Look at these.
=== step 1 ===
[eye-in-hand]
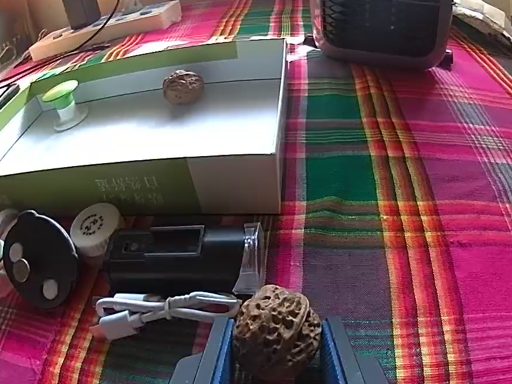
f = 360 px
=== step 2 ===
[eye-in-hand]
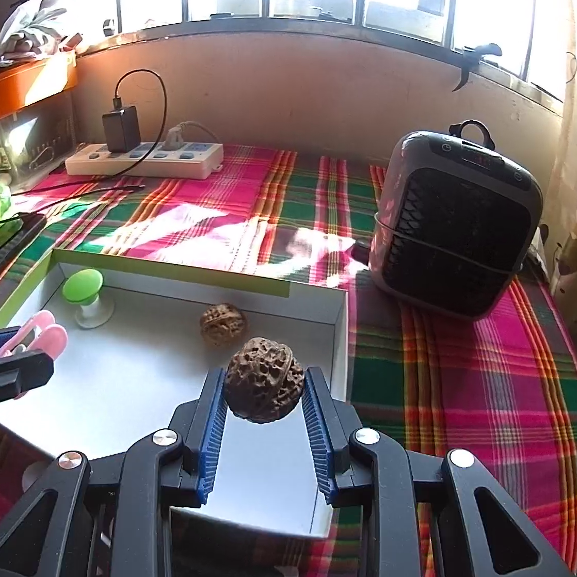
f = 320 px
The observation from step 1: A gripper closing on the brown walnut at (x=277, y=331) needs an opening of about 28 mm.
